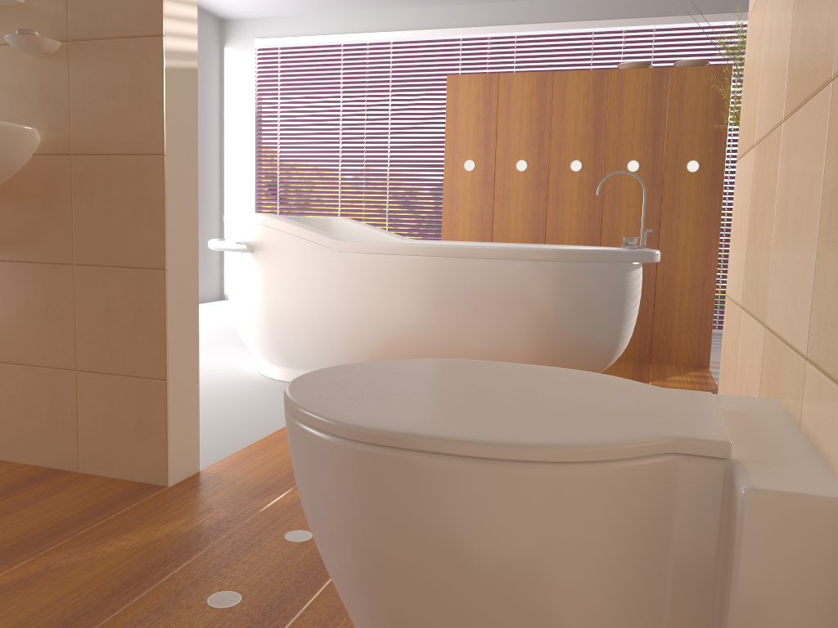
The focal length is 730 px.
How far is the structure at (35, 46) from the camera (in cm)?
171.7
